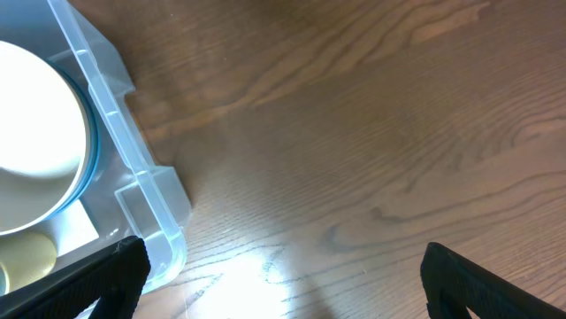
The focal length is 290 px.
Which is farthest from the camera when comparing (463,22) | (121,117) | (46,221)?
(463,22)

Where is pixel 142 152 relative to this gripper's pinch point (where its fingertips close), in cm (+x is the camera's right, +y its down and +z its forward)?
(-11.4, -3.9, 14.3)

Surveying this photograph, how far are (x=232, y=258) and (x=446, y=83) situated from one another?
0.356 metres

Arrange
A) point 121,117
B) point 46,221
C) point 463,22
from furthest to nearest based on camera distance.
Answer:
point 463,22
point 46,221
point 121,117

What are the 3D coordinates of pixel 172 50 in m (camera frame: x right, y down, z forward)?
(-0.130, -0.129, 0.344)

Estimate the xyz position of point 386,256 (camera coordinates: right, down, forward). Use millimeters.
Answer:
(141, 129, 377)

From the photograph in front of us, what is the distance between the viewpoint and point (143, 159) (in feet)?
0.744

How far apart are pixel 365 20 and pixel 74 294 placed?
1.280ft

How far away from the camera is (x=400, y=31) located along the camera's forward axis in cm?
36.4

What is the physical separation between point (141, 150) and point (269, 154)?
0.157m

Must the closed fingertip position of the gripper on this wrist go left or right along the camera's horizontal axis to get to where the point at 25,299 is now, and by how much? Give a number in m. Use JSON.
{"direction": "left", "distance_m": 0.053}

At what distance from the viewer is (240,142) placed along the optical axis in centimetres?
35.6

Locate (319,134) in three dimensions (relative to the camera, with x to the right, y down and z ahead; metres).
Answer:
(0.049, -0.030, 0.363)

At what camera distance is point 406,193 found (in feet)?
1.230

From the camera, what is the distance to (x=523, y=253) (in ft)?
1.286

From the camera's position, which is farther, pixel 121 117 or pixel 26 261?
pixel 26 261

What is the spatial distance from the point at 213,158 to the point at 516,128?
1.323 feet

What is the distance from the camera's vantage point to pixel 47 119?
305 millimetres

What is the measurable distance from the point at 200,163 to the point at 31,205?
0.174 metres

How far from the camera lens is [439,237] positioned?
1.251ft

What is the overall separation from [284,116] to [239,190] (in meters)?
0.107

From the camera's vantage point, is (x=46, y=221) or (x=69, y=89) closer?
(x=69, y=89)

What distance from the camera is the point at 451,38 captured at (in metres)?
0.369

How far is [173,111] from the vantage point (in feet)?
1.143

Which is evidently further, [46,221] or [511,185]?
[511,185]

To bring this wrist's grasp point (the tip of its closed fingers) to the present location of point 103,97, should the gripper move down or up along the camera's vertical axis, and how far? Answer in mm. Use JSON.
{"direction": "up", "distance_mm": 82}

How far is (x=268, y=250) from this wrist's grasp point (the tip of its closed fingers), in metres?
0.283
